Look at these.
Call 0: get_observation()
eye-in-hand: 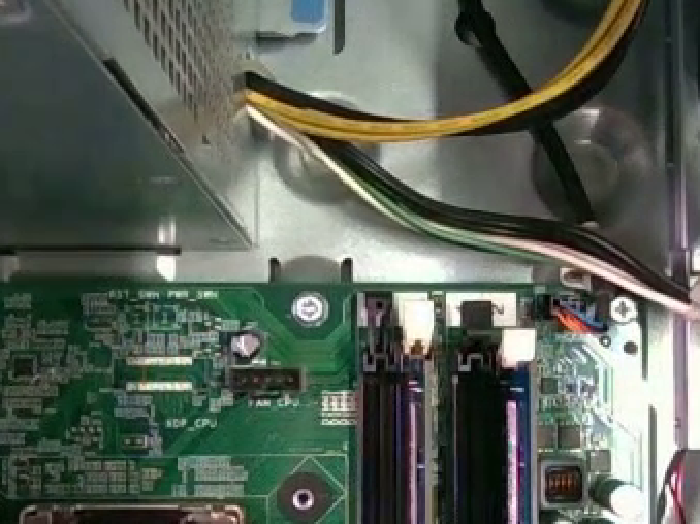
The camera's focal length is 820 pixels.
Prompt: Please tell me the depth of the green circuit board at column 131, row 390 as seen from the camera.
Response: Around 186mm.

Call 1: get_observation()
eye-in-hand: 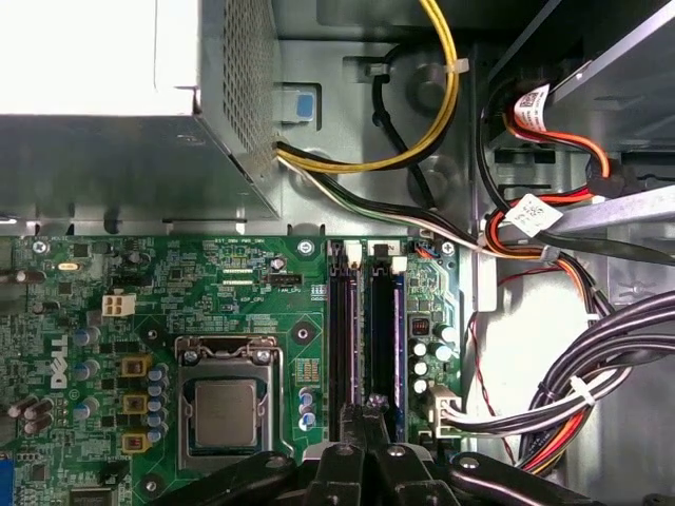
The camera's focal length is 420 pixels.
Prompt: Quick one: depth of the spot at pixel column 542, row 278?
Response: 232mm from the camera.

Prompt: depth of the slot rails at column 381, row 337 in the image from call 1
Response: Close to 204mm.

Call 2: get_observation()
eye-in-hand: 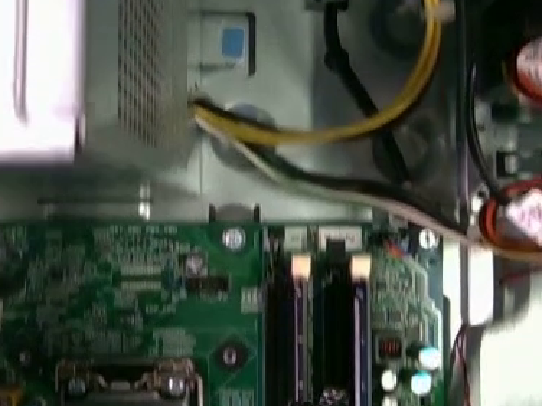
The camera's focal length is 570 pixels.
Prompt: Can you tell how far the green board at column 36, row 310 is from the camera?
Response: Its depth is about 210mm.

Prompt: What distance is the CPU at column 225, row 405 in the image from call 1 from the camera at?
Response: 202mm.

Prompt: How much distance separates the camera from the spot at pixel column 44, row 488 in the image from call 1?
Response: It's about 203mm away.

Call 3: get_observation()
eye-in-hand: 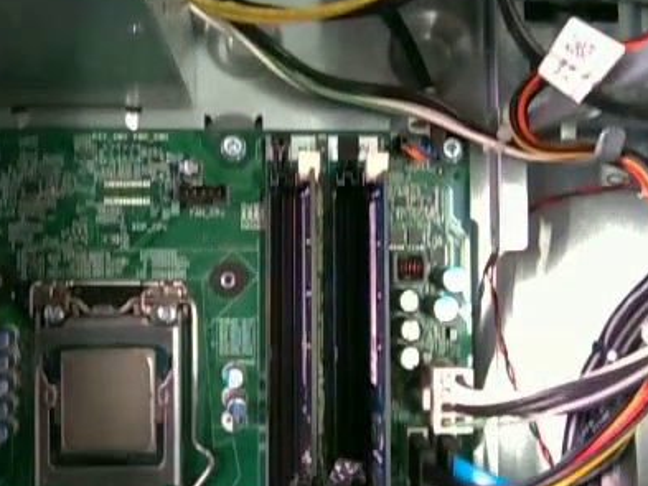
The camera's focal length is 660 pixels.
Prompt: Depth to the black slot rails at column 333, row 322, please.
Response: It's about 210mm away.

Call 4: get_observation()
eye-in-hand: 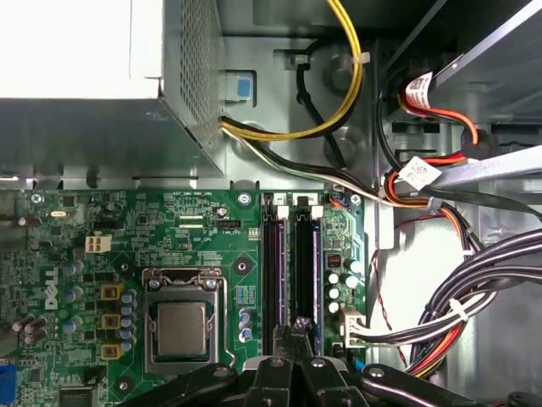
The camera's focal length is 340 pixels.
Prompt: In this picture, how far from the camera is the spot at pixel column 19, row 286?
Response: Roughly 211mm.

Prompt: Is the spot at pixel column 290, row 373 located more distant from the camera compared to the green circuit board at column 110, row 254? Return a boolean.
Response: false

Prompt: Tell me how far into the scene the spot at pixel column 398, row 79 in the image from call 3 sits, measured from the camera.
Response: It's about 230mm away.

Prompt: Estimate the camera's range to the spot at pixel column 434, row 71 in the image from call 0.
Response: Somewhere near 207mm.

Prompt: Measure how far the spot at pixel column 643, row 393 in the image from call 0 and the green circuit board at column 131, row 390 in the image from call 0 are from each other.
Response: My estimate is 118mm.

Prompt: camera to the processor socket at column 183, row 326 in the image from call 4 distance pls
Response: It's 208mm away.

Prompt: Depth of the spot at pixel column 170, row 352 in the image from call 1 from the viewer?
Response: Close to 208mm.

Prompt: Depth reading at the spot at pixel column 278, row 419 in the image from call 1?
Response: I'd estimate 206mm.

